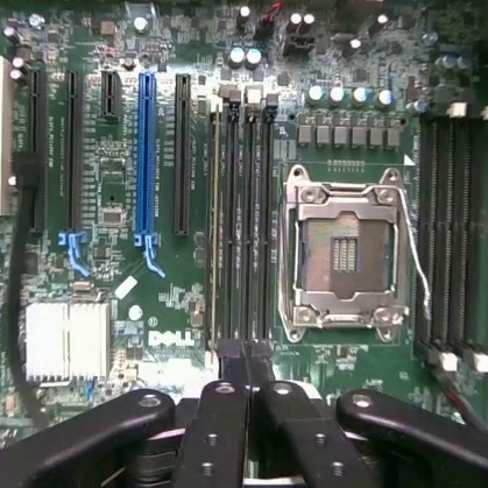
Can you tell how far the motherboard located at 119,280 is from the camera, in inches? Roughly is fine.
The motherboard located at 119,280 sits about 10 in away.

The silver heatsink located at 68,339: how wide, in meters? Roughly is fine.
About 0.05 m across.

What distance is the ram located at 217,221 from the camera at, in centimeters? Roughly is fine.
It's roughly 27 cm from the lens.

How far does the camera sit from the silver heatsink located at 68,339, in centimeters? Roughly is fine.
26 cm.

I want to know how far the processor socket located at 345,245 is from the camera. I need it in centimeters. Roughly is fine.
It's roughly 27 cm from the lens.

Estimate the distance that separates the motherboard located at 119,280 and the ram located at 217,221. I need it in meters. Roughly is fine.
~0.07 m

